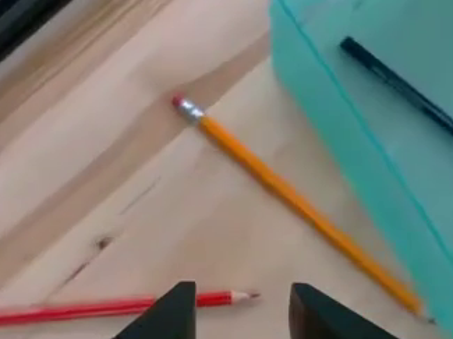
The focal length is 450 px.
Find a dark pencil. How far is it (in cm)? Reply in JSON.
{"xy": [353, 48], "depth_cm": 25.1}
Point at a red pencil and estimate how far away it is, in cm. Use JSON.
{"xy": [43, 313], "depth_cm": 24.5}
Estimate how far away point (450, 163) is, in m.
0.255
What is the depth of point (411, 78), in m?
0.255
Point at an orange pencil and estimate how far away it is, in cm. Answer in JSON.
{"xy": [272, 182], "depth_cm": 24.7}
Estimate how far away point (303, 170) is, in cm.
25.2
